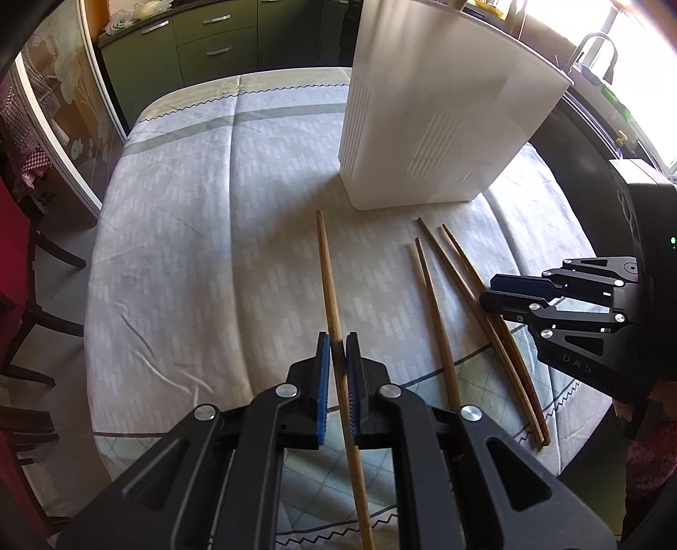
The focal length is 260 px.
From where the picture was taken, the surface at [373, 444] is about 2.6 in away.
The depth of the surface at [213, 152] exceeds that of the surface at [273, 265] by 1.4 in.
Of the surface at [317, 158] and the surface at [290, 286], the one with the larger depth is the surface at [317, 158].
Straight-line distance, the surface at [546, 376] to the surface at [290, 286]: 9.1 in.
